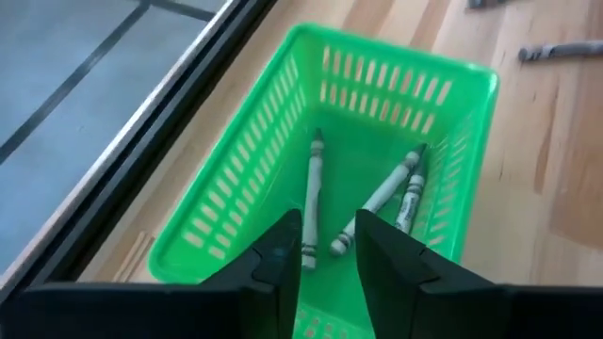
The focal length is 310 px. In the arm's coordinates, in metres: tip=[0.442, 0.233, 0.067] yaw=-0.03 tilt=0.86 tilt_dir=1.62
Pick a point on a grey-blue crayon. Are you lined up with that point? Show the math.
Grey-blue crayon: pixel (534, 53)
Where the gripper would land if lowered vertically: (334, 265)
Error right in the image ≈ 0.154 m
Error up in the image ≈ 0.149 m
Image right, in the arm's axes = (cos(yaw), sin(yaw)) = (cos(-0.03), sin(-0.03)) = (1.000, -0.030)
Image up, in the arm's axes = (-sin(yaw), cos(yaw)) = (0.030, 1.000)
Move = error right × image right + error up × image up = 0.154 × (1.000, -0.030) + 0.149 × (0.030, 1.000) = (0.158, 0.144) m
New position = tip + move = (0.442, 0.233) + (0.158, 0.144) = (0.600, 0.377) m
Length of the move = √(0.158² + 0.144²) = 0.214 m
Lined up (within 0.02 m)? 0.214 ≥ 0.02, so no
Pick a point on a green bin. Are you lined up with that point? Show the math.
Green bin: pixel (390, 97)
Where the gripper would land if lowered vertically: (334, 265)
Error right in the image ≈ 0.038 m
Error up in the image ≈ 0.092 m
Image right, in the arm's axes = (cos(yaw), sin(yaw)) = (cos(-0.03), sin(-0.03)) = (1.000, -0.030)
Image up, in the arm's axes = (-sin(yaw), cos(yaw)) = (0.030, 1.000)
Move = error right × image right + error up × image up = 0.038 × (1.000, -0.030) + 0.092 × (0.030, 1.000) = (0.041, 0.091) m
New position = tip + move = (0.442, 0.233) + (0.041, 0.091) = (0.483, 0.324) m
Length of the move = √(0.041² + 0.091²) = 0.100 m
Lined up (within 0.02 m)? 0.100 ≥ 0.02, so no
